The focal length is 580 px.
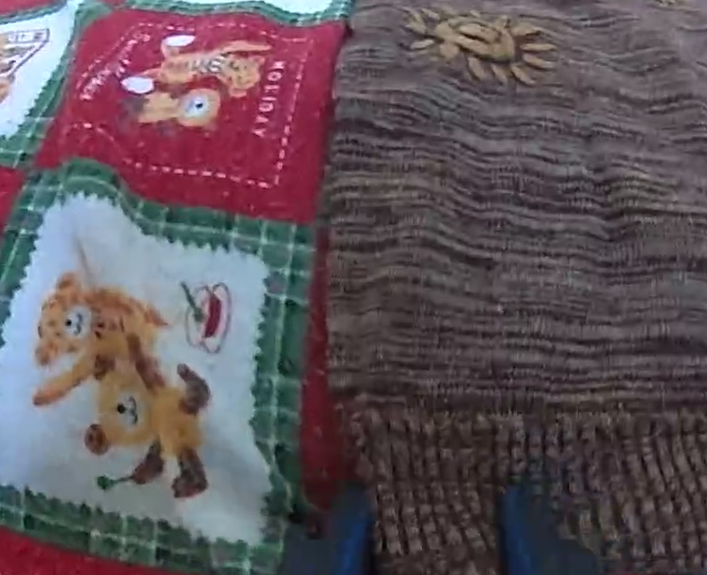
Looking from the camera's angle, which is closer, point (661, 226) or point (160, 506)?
point (160, 506)

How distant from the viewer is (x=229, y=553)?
9.8cm

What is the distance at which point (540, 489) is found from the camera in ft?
0.348

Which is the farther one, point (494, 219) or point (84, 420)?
point (494, 219)

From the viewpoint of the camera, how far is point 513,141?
154 mm

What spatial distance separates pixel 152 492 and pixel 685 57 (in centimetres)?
23.4

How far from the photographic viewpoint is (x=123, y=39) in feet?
0.581

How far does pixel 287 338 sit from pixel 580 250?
75 mm

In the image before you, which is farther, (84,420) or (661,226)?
(661,226)

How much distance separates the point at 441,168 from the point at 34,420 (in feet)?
0.380

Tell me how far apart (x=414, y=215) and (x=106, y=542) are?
0.102 meters

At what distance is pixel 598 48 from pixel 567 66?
24 mm

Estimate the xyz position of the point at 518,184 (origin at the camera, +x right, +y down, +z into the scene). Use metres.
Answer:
(0.043, -0.028, 0.146)

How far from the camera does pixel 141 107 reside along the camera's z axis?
15.6 centimetres

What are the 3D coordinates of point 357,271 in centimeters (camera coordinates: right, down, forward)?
(0.1, -0.4, 13.1)

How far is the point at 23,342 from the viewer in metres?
0.115

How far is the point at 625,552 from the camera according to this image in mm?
99

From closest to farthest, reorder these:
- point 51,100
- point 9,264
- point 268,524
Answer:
point 268,524
point 9,264
point 51,100

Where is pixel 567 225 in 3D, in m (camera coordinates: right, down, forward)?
(0.054, -0.017, 0.140)

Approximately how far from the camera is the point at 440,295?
0.128 meters

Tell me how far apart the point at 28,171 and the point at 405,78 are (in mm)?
112

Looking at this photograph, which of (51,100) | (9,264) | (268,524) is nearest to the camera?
(268,524)

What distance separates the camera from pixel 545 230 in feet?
0.455
